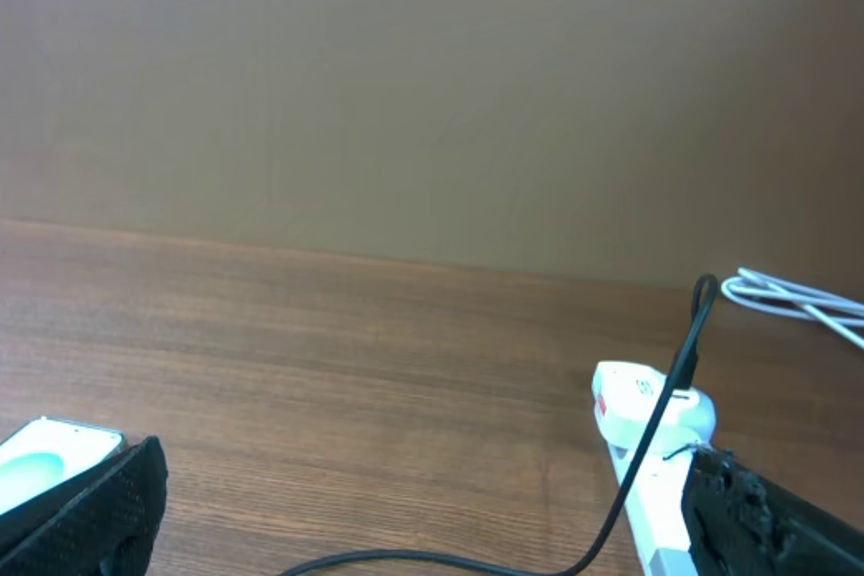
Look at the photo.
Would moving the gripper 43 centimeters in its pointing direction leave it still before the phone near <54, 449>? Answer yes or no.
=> No
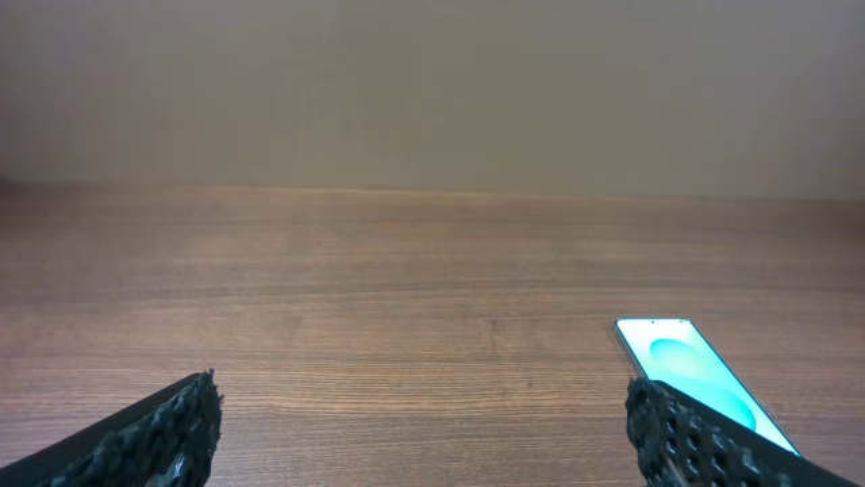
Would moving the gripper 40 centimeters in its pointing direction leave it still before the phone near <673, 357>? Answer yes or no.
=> No
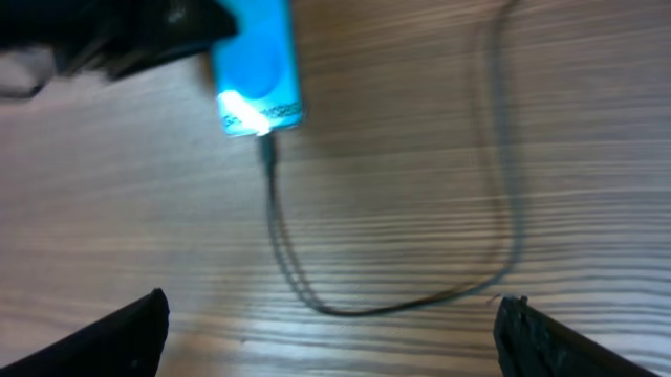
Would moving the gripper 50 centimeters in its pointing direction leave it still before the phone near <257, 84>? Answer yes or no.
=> No
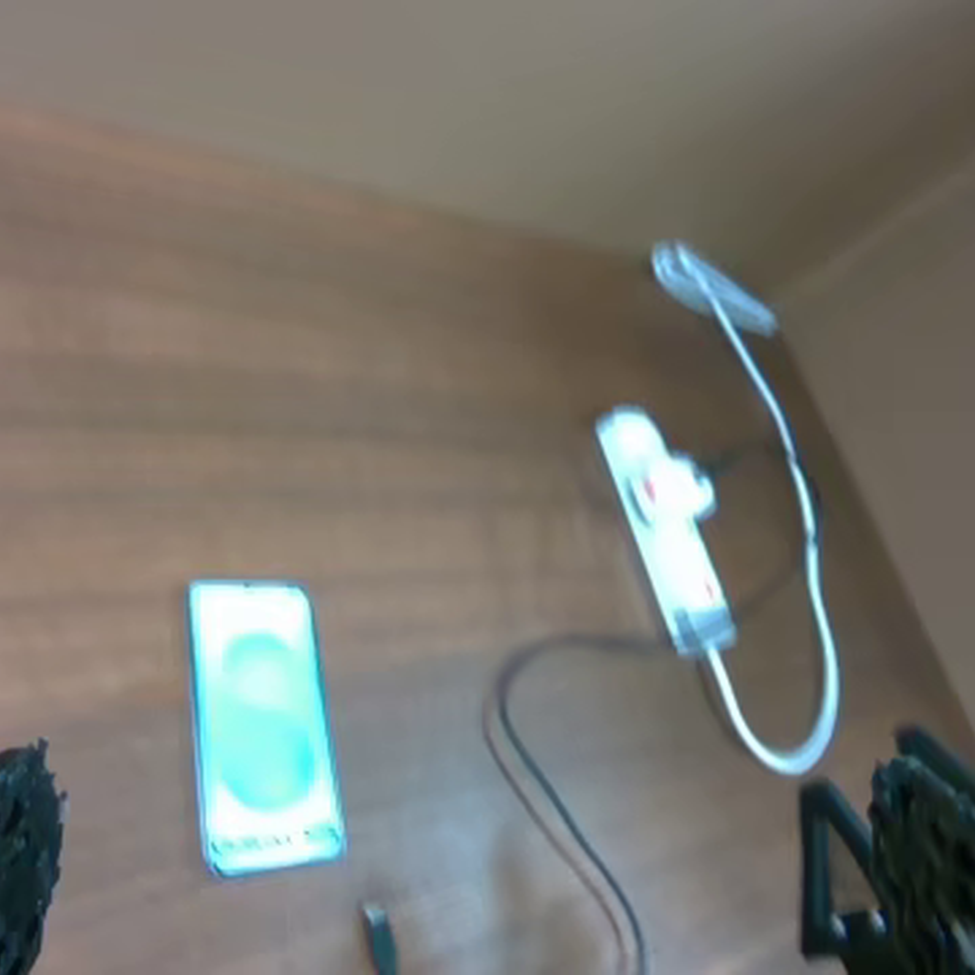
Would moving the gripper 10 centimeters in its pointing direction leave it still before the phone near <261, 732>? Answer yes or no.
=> Yes
